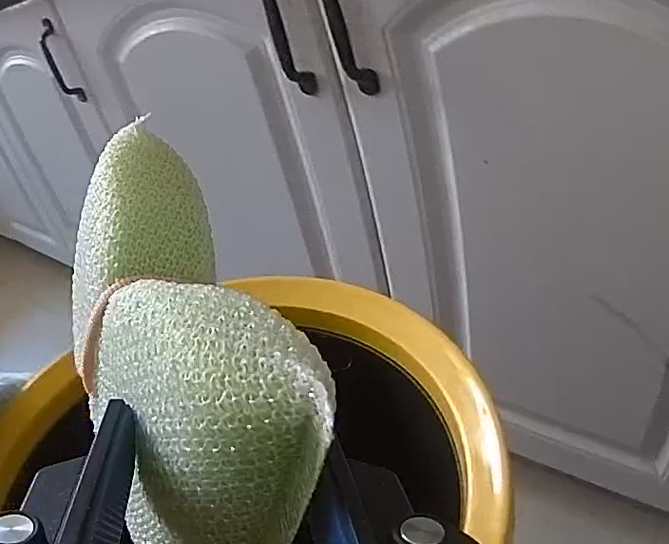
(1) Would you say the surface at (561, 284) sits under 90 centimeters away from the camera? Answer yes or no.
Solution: yes
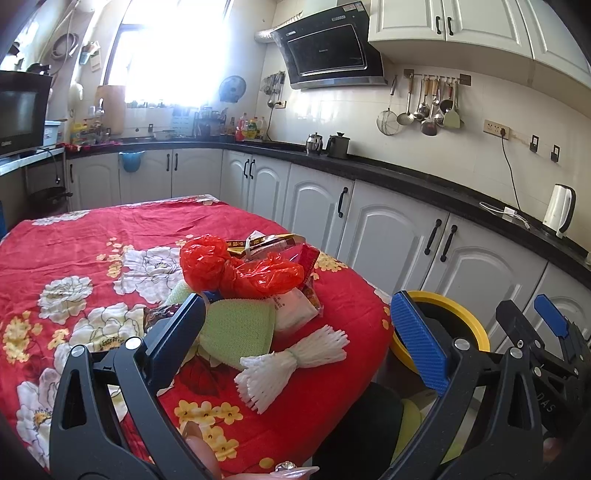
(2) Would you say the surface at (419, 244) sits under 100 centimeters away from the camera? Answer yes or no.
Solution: yes
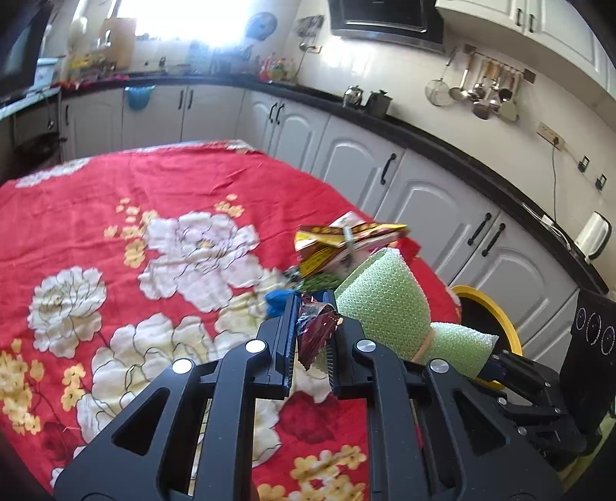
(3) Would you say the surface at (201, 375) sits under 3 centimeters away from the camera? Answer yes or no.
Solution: no
